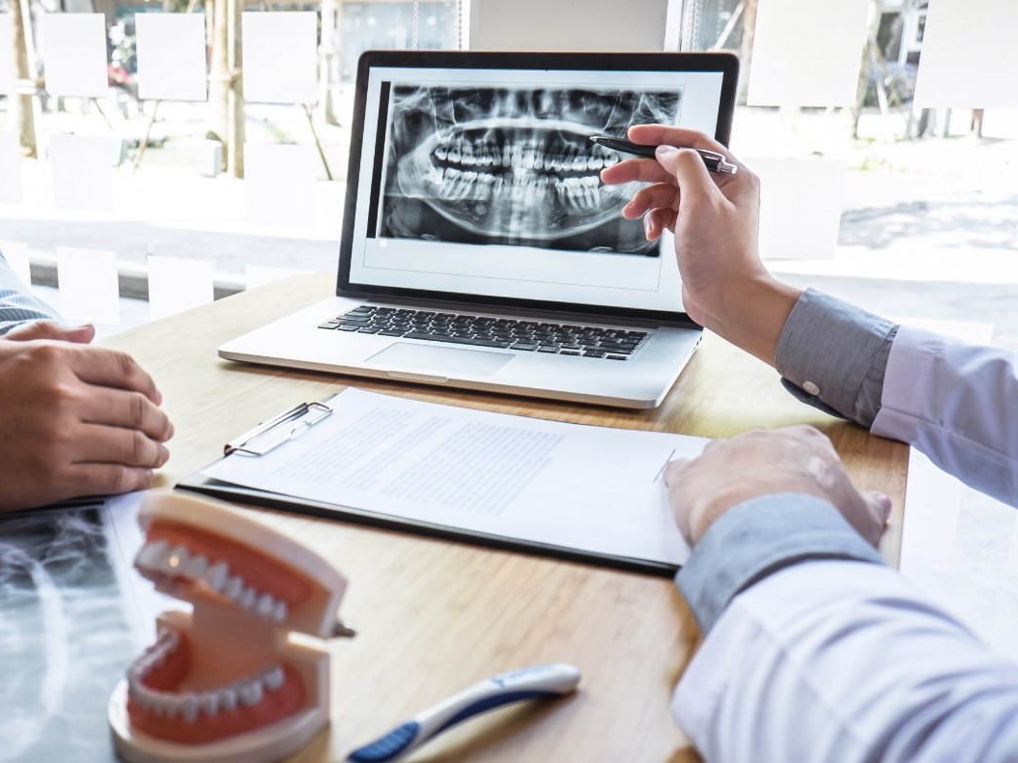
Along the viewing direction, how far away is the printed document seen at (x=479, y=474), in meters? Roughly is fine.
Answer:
0.84 metres
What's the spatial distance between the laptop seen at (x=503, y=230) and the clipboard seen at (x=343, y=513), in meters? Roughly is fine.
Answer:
0.43 metres
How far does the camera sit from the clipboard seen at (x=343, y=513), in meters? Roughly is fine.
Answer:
0.79 metres
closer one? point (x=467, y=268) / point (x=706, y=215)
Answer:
point (x=706, y=215)
